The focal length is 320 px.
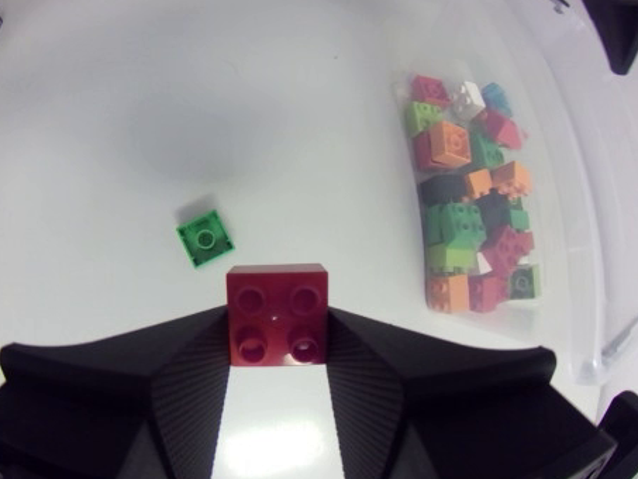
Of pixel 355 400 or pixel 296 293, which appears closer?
pixel 355 400

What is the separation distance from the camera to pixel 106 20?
0.738 feet

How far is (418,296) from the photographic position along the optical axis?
273 mm

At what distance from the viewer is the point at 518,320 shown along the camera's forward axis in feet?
0.536

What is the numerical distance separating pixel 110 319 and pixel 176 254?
7.5 centimetres

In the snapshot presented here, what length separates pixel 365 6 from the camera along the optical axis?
314 millimetres

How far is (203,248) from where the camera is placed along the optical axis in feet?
0.708

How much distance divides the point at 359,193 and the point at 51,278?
0.269 meters

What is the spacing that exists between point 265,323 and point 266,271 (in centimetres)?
1.8

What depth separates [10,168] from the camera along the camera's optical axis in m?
0.183

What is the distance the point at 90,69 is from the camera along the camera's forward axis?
0.710ft

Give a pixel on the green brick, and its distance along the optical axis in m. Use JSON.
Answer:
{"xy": [204, 237], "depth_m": 0.218}

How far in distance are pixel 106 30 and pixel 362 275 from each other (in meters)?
0.354

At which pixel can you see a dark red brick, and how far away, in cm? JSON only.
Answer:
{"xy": [279, 316], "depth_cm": 10.4}

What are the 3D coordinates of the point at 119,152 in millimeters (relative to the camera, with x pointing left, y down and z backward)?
(162, -71, -218)

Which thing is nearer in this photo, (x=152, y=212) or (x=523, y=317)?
(x=523, y=317)

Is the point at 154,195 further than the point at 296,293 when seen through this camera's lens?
Yes

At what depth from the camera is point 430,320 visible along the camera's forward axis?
0.898 ft

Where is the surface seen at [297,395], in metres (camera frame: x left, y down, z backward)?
(0.014, 0.123, -0.233)
